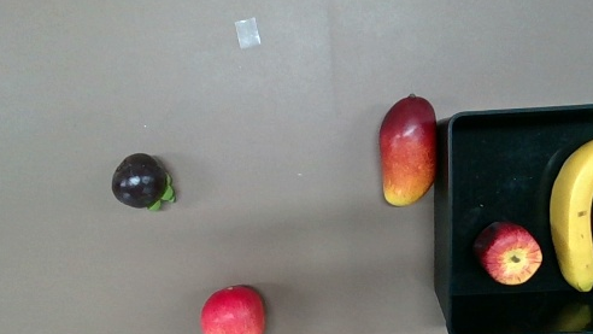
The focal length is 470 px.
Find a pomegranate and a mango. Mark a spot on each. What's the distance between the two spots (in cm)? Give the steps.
Pomegranate: pixel (235, 321), depth: about 53.7 cm
Mango: pixel (406, 148), depth: about 49.2 cm
Gap across the image: about 26.8 cm
Depth gap = 53.7 - 49.2 = 4.5 cm
Total distance = sqrt(gap across the image^2 + depth gap^2) = sqrt(26.8^2 + 4.5^2) = 27.2 cm
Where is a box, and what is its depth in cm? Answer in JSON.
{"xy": [441, 238], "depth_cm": 52.1}
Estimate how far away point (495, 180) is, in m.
0.56
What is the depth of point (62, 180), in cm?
57.1
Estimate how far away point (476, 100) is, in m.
0.54
